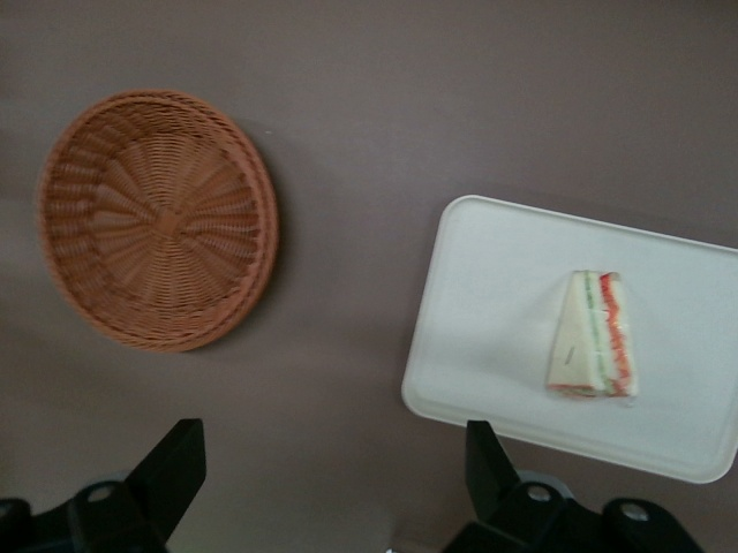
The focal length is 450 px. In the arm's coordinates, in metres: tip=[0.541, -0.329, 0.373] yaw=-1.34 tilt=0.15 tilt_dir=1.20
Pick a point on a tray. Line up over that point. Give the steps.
Tray: pixel (484, 334)
Where the gripper would land: (399, 301)
Gap right in the image: about 0.100 m
Gap up in the image: about -0.038 m
Image right, in the arm's axes = (cos(yaw), sin(yaw)) = (cos(-1.34), sin(-1.34)) = (0.229, -0.973)
Image up, in the arm's axes = (-sin(yaw), cos(yaw)) = (0.973, 0.229)
Move = gap right * image right + gap up * image up = 0.100 * (0.229, -0.973) + (-0.038) * (0.973, 0.229) = (-0.014, -0.106) m
Goal = tip + move = (0.541, -0.329) + (-0.014, -0.106) = (0.527, -0.435) m
Distance to move = sqrt((-0.014)^2 + (-0.106)^2) = 0.107 m
Lined up to begin with (within 0.02 m)? 0.107 >= 0.02, so no
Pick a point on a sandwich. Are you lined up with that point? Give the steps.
Sandwich: pixel (593, 338)
Where the gripper would land: (399, 301)
Gap right in the image: about 0.204 m
Gap up in the image: about -0.032 m
Image right, in the arm's axes = (cos(yaw), sin(yaw)) = (cos(-1.34), sin(-1.34)) = (0.229, -0.973)
Image up, in the arm's axes = (-sin(yaw), cos(yaw)) = (0.973, 0.229)
Move = gap right * image right + gap up * image up = 0.204 * (0.229, -0.973) + (-0.032) * (0.973, 0.229) = (0.016, -0.206) m
Goal = tip + move = (0.541, -0.329) + (0.016, -0.206) = (0.557, -0.535) m
Distance to move = sqrt(0.016^2 + (-0.206)^2) = 0.207 m
Lined up (within 0.02 m)? 0.207 >= 0.02, so no
